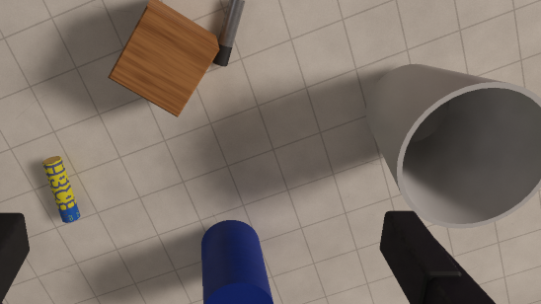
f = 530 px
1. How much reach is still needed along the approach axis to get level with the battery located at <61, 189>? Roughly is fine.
25cm.
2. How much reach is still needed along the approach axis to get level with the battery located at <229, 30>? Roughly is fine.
25cm.
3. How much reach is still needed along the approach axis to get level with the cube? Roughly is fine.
21cm.
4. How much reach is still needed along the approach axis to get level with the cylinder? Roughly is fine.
18cm.
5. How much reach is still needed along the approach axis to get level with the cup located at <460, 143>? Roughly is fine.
23cm.
